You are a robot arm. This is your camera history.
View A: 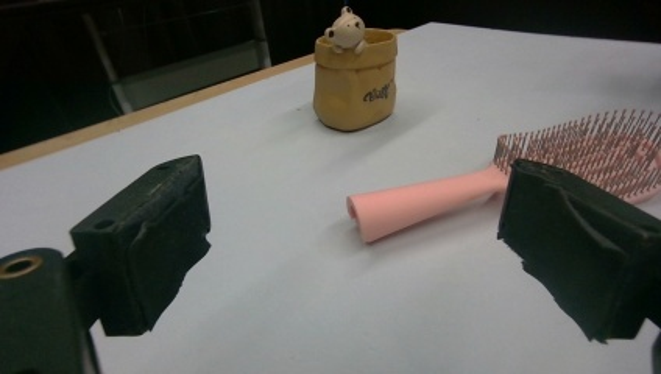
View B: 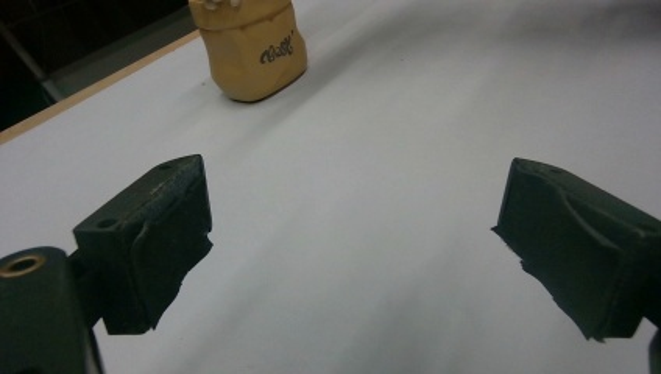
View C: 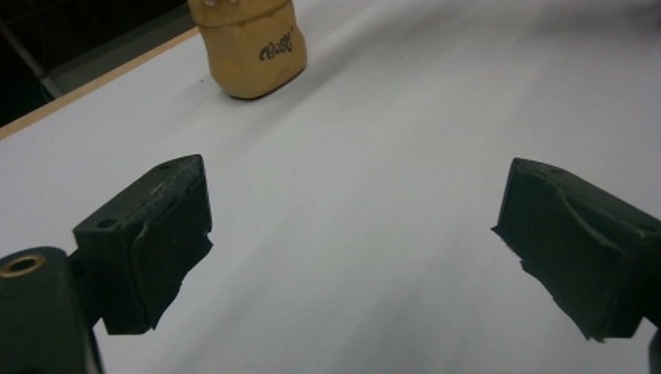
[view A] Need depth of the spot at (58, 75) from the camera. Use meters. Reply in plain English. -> About 1.303 metres from the camera.
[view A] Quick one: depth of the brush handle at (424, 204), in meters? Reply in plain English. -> I'd say 0.207 metres.
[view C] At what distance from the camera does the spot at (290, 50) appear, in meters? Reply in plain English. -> The depth is 0.275 metres.
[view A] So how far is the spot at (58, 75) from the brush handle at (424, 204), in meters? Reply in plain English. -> I get 1.626 metres.
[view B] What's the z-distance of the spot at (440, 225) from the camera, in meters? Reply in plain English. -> The depth is 0.164 metres.
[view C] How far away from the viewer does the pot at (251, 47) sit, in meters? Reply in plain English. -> 0.251 metres.
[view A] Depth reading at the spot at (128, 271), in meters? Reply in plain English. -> I'd say 0.063 metres.
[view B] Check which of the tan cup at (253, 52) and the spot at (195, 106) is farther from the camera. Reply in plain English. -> The spot at (195, 106).
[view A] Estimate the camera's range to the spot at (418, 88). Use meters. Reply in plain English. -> Around 0.410 metres.
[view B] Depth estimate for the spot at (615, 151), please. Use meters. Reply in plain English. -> About 0.176 metres.
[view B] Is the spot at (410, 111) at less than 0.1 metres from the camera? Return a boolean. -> false
